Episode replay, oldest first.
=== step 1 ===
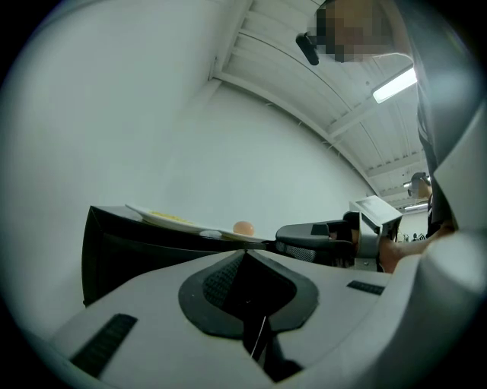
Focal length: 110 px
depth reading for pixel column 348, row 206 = 5.2 ft
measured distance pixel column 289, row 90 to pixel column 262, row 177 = 4.4 ft
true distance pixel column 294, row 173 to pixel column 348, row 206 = 4.3 ft
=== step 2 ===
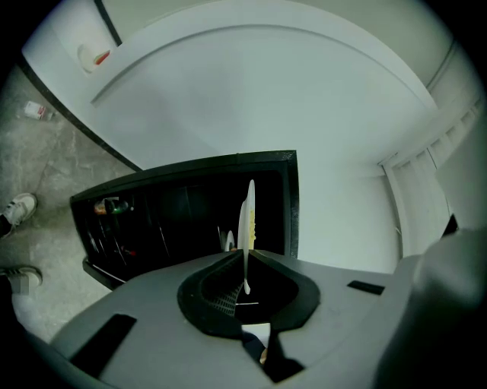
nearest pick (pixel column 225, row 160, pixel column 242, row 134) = Pixel column 225, row 160
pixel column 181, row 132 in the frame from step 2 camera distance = 1.6 ft
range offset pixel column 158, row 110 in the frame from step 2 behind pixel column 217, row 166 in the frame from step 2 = 0.7 ft
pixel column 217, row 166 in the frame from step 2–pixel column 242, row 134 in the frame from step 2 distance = 1.4 ft
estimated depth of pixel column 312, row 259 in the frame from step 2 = 2.6 ft
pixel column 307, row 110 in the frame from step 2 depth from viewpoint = 1.5 ft
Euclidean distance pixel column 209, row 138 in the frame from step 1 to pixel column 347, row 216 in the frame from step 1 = 3.6 ft
